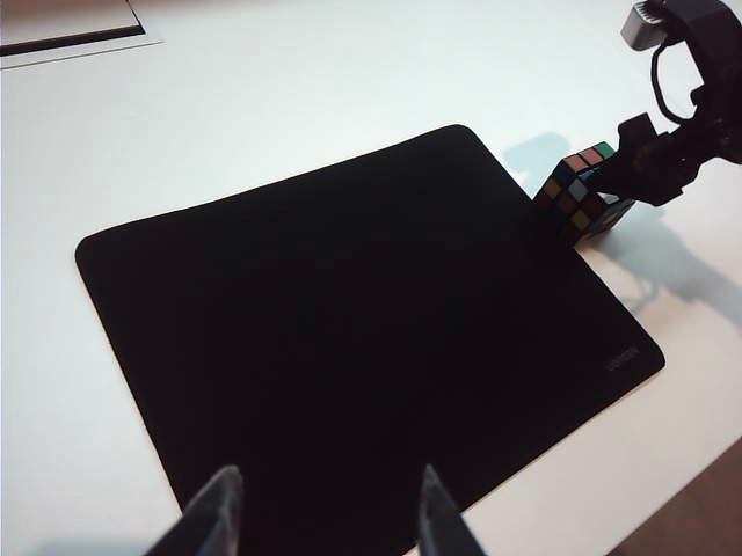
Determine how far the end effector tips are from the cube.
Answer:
410mm.
